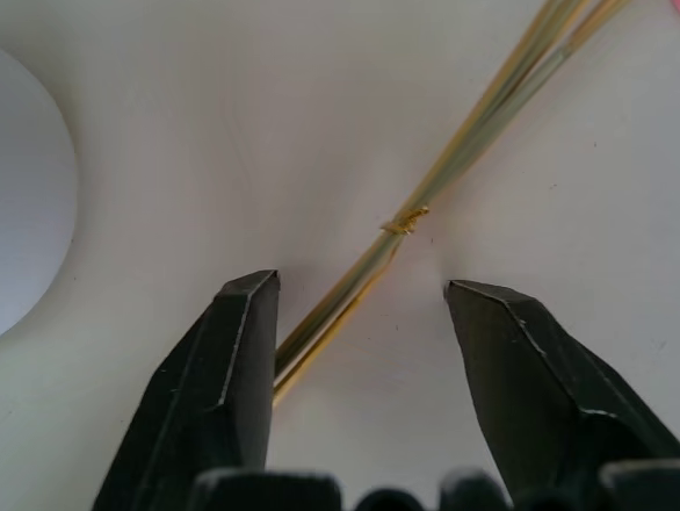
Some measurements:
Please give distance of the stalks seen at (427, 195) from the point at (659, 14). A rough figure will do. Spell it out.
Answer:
seventy-one millimetres
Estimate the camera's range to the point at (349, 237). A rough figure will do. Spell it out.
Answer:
one hundred nine millimetres
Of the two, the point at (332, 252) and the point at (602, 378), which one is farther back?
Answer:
the point at (332, 252)
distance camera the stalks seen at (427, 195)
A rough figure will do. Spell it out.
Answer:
one hundred nine millimetres
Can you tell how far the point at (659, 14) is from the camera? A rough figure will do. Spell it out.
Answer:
one hundred nine millimetres
